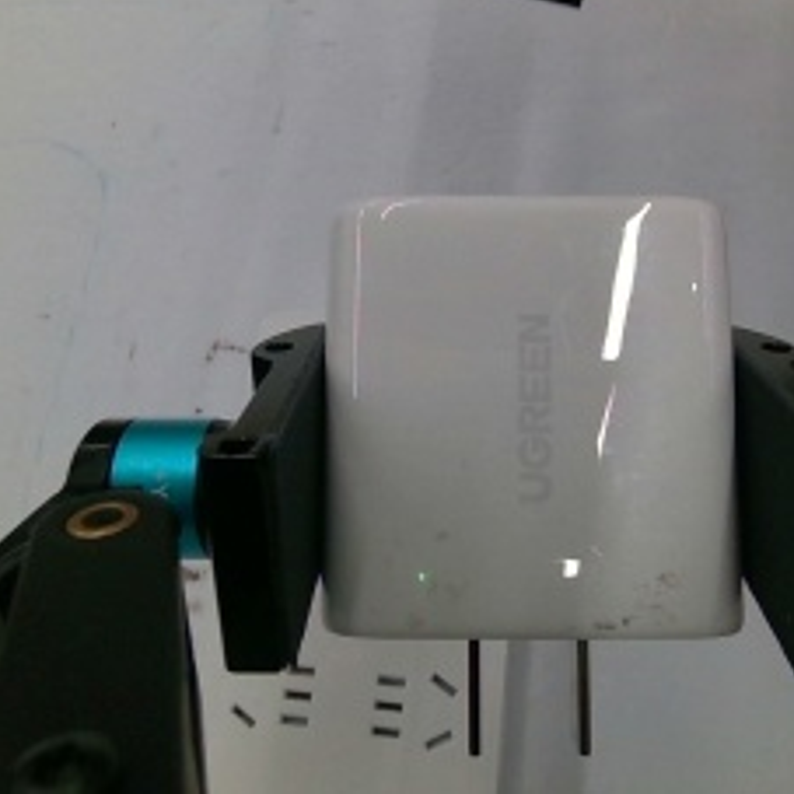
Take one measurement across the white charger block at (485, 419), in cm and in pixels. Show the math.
Actual size ≈ 4.7 cm
Opposite edges: (330, 419), (732, 419)
Size in pixels = 732 - 330 = 402 px
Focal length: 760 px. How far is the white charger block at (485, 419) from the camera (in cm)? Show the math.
Distance = focal length · actual size / size in pixels = 760 · 4.7 / 402 = 8.9 cm
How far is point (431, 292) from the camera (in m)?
0.088
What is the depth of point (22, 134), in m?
0.309
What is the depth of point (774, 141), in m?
0.279
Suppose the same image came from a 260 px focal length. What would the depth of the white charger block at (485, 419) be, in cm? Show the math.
Distance = focal length · actual size / size in pixels = 260 · 4.7 / 402 = 3.0 cm
